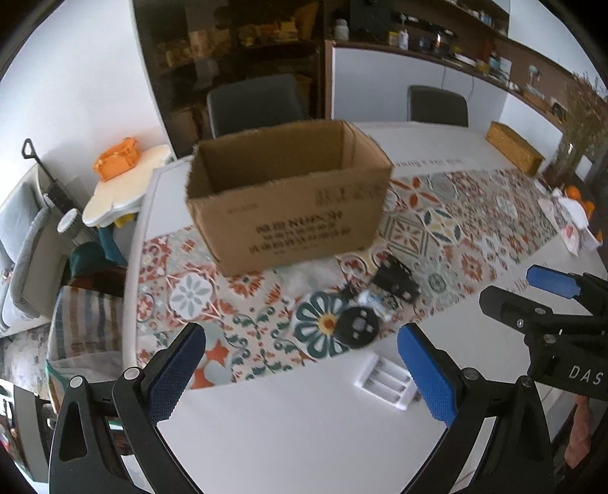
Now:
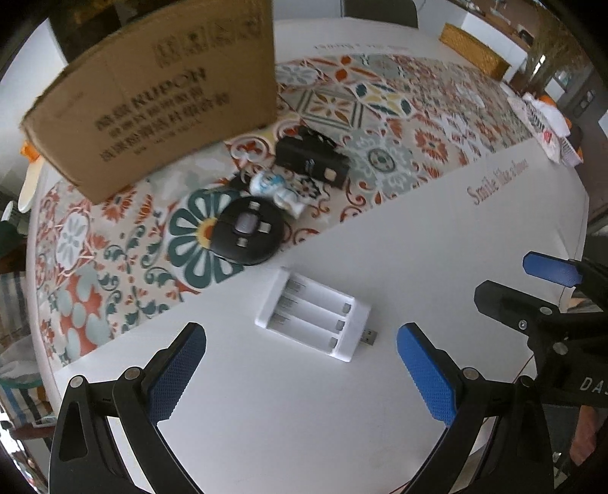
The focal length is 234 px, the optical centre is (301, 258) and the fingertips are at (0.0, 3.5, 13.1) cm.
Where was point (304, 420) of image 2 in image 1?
[373, 446]
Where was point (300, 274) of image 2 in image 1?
[383, 357]
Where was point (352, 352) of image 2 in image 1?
[408, 404]
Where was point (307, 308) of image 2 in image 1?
[385, 377]
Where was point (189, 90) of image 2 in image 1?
[327, 223]
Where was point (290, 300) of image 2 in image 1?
[377, 372]
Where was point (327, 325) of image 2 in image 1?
[395, 387]
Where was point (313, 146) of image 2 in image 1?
[397, 273]
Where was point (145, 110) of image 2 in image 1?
[295, 229]
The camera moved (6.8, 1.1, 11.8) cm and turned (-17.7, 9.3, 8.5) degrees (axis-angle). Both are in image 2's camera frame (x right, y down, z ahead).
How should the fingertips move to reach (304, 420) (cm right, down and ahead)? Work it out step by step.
Same point in image 1: (373, 446)
Lens distortion: too large to triangulate
Estimated depth ≈ 15.0 cm
Right of the camera ≈ 0.2 cm
Down from the camera ≈ 12.6 cm
Offset = (right, down, depth) - fingertips = (0.2, 12.6, 15.0) - (0.0, 3.5, 13.1) = (0.2, 9.1, 1.9) cm
Between the fingers? no
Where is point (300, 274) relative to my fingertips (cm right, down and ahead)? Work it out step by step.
Same point in image 1: (383, 357)
Lens distortion: too large to triangulate
Estimated depth ≈ 17.4 cm
Right of the camera = (x - centre x) * depth / focal length = (300 - 301) * 17.4 / 234 = -0.1 cm
Down from the camera = (y - centre y) * depth / focal length = (274 - 258) * 17.4 / 234 = 1.2 cm
Offset = (right, down, depth) - fingertips = (-0.1, 1.2, 17.4) - (0.0, 3.5, 13.1) = (-0.1, -2.3, 4.3) cm
Between the fingers? no
